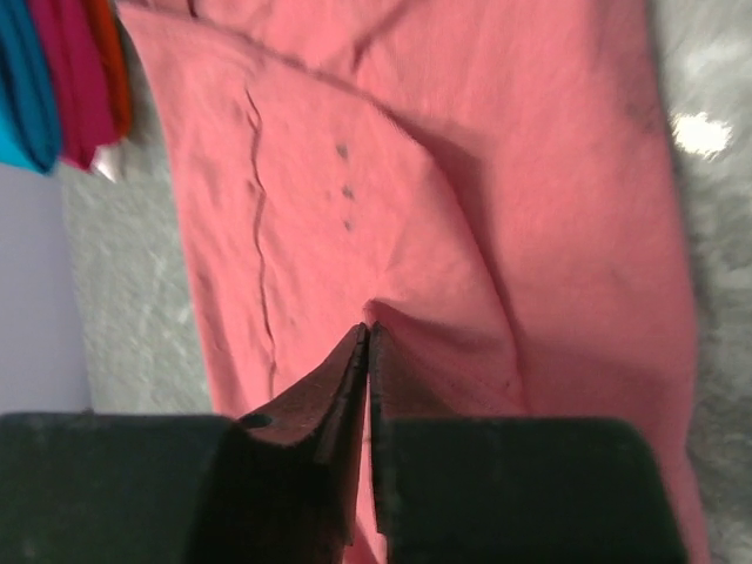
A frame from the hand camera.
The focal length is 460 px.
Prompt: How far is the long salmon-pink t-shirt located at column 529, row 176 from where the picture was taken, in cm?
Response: 12.4

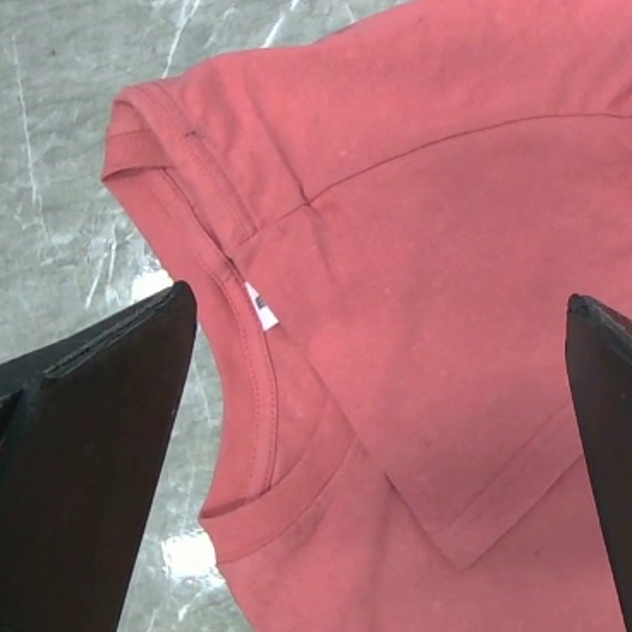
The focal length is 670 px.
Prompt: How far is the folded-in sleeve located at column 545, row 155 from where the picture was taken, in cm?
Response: 32.9

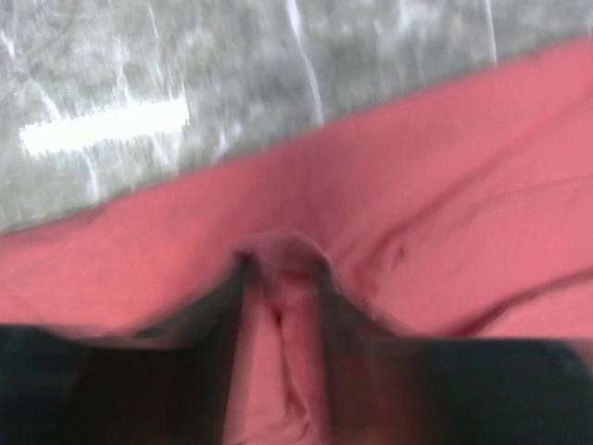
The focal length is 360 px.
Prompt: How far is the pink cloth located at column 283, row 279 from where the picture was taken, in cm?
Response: 20.8

